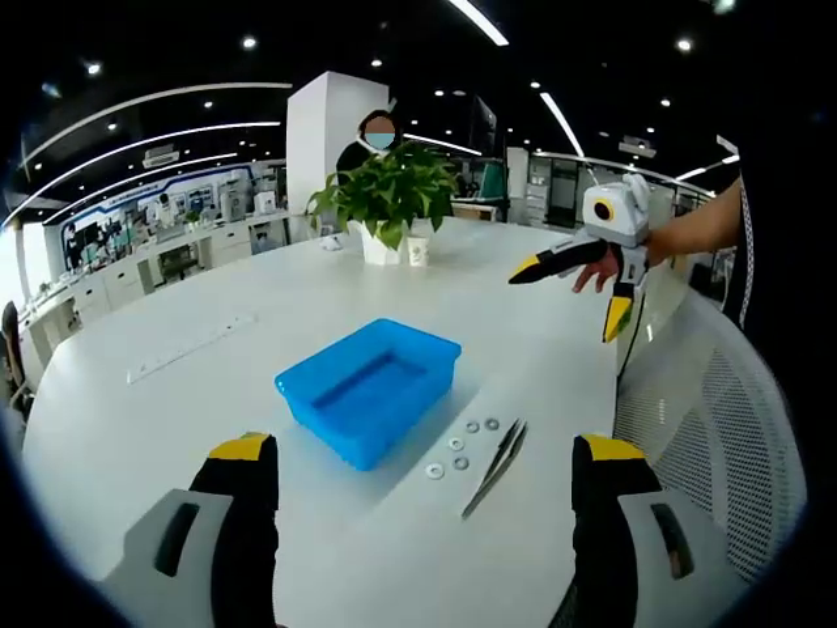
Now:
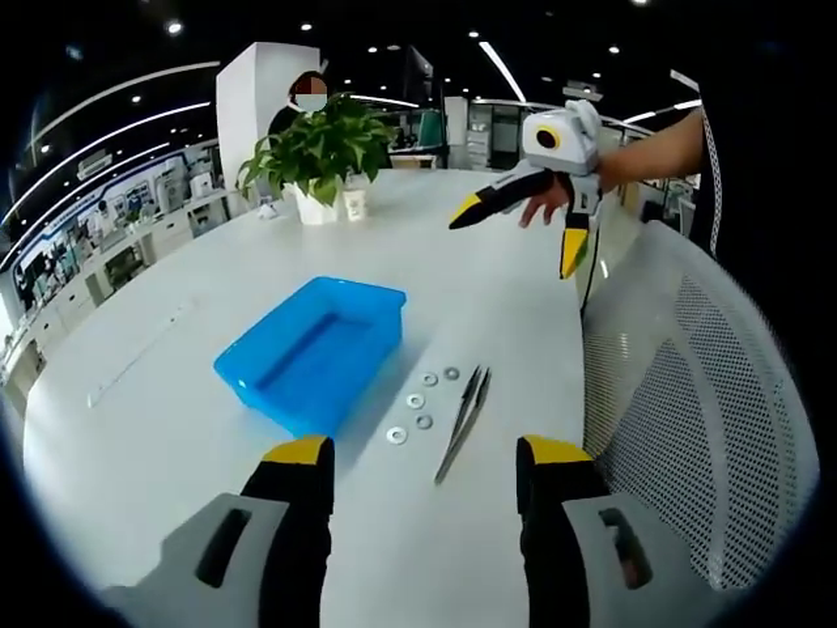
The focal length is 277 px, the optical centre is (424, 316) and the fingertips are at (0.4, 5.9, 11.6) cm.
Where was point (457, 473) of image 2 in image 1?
[484, 511]
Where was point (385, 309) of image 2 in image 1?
[440, 358]
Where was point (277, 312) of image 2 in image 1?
[341, 344]
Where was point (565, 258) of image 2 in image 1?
[609, 323]
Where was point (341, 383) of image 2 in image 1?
[394, 419]
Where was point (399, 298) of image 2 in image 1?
[455, 350]
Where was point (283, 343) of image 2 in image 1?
[341, 372]
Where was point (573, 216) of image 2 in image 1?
[620, 285]
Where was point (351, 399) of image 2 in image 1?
[398, 433]
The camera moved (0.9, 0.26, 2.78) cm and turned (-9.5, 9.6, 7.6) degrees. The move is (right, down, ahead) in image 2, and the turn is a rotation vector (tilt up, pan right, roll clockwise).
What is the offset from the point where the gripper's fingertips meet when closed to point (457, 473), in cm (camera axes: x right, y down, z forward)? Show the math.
Same point in image 1: (484, 511)
Lens distortion: too large to triangulate
Depth ≈ 17.7 cm
Right of the camera ≈ 2.5 cm
Down from the camera ≈ 11.4 cm
From the fingertips = (right, down, depth) − fingertips = (2.5, 11.4, 17.7) − (0.4, 5.9, 11.6) = (2.1, 5.5, 6.1) cm
Between the fingers? no
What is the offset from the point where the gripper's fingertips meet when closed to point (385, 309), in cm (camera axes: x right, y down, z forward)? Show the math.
Same point in image 1: (440, 358)
Lens distortion: small
With the camera's turn undone = (440, 358) rotated by (9.5, -9.6, -7.6) degrees = (396, 312)
Parallax in x = 396 − 385 = 11 px
Pixels from centre = 396 − 424 = -28 px
Depth = (focal length × move right − pixels from centre × move ahead) / parallax = (277 × 0.9 − (-28) × 2.78) / 11 = (249.3 − (-77.84)) / 11 = 327.14 / 11 = 29.7 cm
Right of the camera = (x − centre x) × depth / focal length = (385 − 424) × 29.7 / 277 = -4.2 cm
Down from the camera = (y − centre y) × depth / focal length = (309 − 316) × 29.7 / 277 = -0.8 cm
From the fingertips = (right, down, depth) − fingertips = (-4.2, -0.8, 29.7) − (0.4, 5.9, 11.6) = (-4.6, -6.7, 18.1) cm
Between the fingers? no
